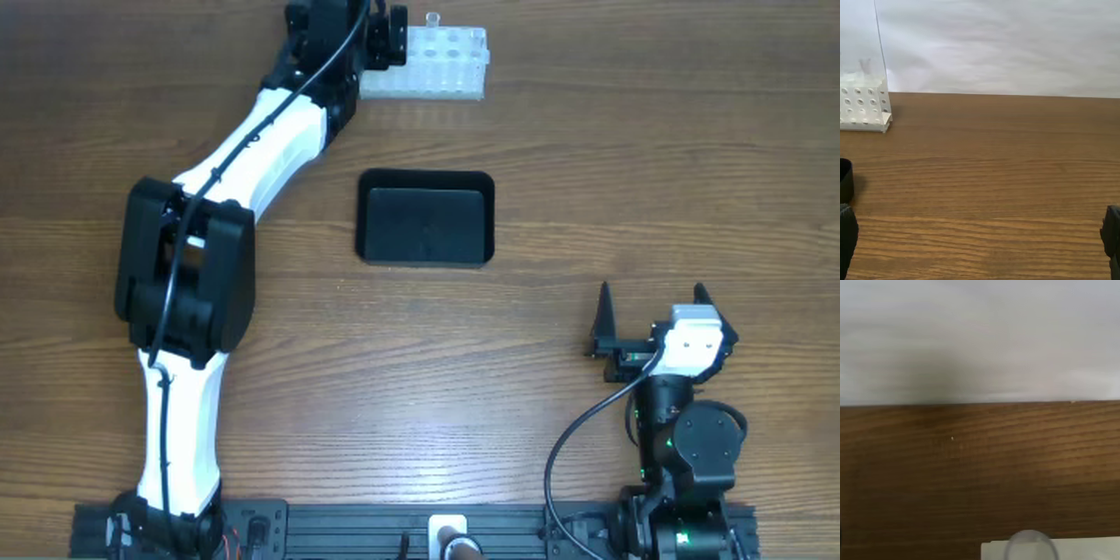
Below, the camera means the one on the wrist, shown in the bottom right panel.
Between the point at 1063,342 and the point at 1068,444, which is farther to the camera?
the point at 1068,444

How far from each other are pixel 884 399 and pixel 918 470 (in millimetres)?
80

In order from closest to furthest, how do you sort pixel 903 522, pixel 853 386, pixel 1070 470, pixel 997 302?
1. pixel 997 302
2. pixel 903 522
3. pixel 1070 470
4. pixel 853 386

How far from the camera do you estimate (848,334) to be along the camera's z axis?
0.217 m

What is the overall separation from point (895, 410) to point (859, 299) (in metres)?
0.111

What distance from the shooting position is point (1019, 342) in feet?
0.745

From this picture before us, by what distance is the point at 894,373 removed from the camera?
25.3 cm

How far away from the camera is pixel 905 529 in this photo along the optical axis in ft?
0.723

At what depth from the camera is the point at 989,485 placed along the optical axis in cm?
24.0

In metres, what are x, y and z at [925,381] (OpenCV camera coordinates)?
(-0.048, -0.034, 0.263)

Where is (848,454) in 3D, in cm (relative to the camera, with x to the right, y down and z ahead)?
(-11.2, 3.0, 25.5)

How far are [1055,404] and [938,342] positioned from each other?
12.7cm

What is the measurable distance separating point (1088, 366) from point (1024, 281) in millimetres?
100

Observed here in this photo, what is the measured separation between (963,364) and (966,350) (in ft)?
0.053

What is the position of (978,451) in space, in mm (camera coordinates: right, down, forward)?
(-1, 27, 257)

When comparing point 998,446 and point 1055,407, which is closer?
point 998,446

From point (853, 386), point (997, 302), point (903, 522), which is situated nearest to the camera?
point (997, 302)

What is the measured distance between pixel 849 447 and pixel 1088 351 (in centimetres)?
21.6

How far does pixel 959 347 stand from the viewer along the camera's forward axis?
0.756 ft

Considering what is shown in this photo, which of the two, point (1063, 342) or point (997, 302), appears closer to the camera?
point (997, 302)

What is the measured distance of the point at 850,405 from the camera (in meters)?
0.284

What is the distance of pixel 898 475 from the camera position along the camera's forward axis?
9.62 inches

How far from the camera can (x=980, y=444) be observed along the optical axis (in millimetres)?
260
